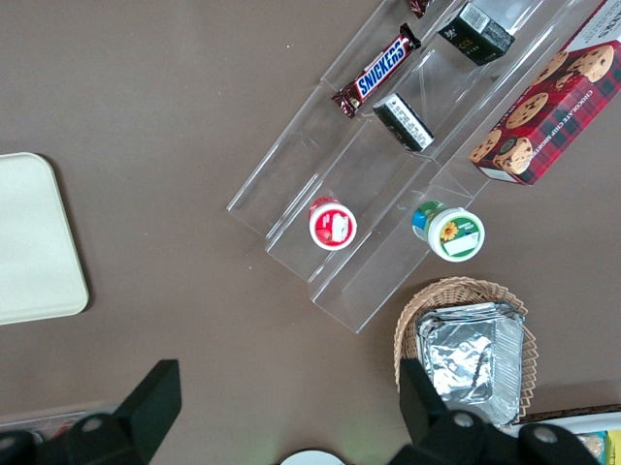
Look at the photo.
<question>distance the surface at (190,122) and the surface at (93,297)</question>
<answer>32.1 cm</answer>
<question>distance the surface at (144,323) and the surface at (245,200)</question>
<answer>26.6 cm</answer>
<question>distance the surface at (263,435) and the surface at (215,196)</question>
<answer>43.4 cm</answer>
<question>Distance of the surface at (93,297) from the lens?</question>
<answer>61.7 cm</answer>
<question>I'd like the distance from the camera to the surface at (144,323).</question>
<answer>63.2 cm</answer>
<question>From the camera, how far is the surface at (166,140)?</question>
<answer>56.6 cm</answer>
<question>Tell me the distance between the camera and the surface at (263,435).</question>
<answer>68.8 cm</answer>
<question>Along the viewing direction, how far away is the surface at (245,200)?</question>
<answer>59.2 cm</answer>
